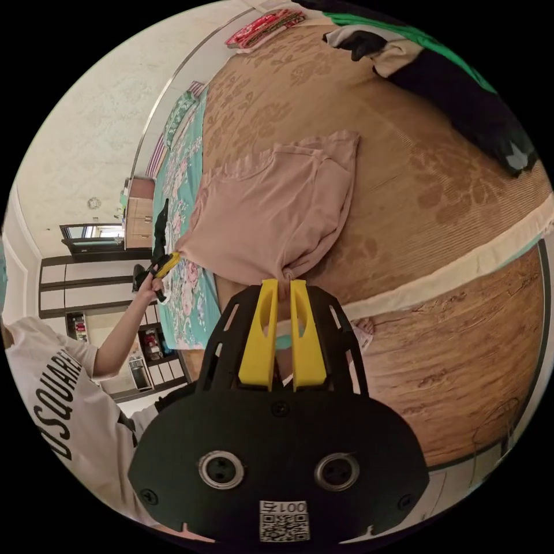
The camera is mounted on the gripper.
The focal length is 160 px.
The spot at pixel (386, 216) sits 0.188 metres from the camera.
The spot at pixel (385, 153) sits 0.174 metres from the camera.
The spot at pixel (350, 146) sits 0.202 metres from the camera.
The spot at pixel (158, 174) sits 1.484 metres from the camera.
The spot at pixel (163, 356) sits 2.931 metres from the camera.
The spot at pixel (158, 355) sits 2.920 metres from the camera.
